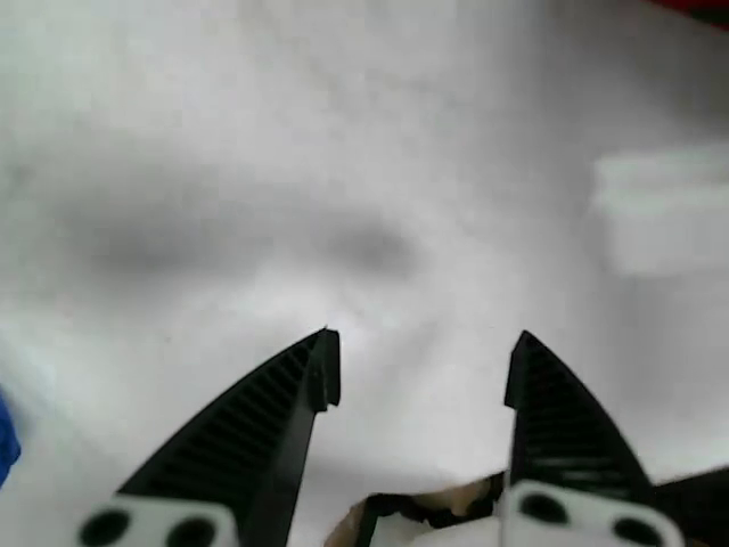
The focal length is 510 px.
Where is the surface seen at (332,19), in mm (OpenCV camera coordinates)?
(-7, -53, 108)

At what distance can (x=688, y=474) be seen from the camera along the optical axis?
213 millimetres

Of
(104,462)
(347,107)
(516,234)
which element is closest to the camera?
(347,107)

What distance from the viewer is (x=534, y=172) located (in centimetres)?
13.1

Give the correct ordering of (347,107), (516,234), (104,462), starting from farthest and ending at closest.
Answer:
(104,462), (516,234), (347,107)

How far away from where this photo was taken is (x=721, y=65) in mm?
118

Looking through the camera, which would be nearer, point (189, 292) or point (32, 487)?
point (189, 292)

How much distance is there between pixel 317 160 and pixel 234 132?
0.020m

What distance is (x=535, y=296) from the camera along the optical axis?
0.154 m

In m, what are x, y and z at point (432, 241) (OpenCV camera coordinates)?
(0.019, -0.009, 0.140)

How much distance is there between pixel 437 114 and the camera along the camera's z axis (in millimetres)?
121

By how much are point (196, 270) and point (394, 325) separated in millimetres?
60

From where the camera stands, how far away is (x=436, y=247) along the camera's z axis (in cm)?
14.2

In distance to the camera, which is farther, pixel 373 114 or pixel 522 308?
pixel 522 308

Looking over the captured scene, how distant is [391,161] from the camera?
4.98 inches

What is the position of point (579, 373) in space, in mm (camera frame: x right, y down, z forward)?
(73, 34, 174)

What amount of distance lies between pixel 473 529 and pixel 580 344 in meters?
0.079

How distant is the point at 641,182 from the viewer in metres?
0.135

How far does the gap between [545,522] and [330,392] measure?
0.065 meters

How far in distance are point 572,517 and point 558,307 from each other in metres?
0.092

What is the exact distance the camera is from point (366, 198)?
0.132 metres

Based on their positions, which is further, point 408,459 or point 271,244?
point 408,459

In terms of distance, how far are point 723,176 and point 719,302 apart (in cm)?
4.6
